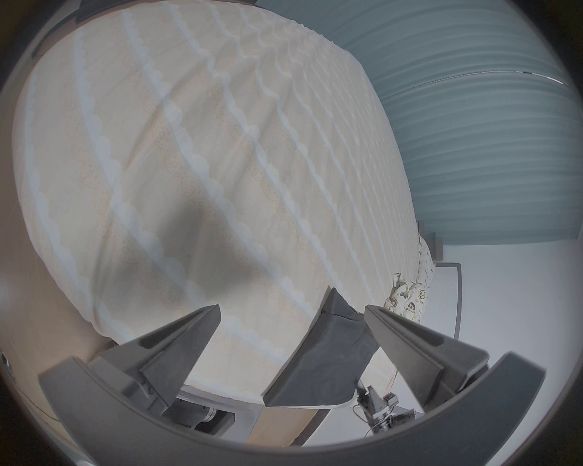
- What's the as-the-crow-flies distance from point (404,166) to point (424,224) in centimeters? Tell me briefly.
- Straight line: 76.2 cm.
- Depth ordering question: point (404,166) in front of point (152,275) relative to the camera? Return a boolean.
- False
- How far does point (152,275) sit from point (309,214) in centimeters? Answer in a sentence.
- I get 19.1 cm.
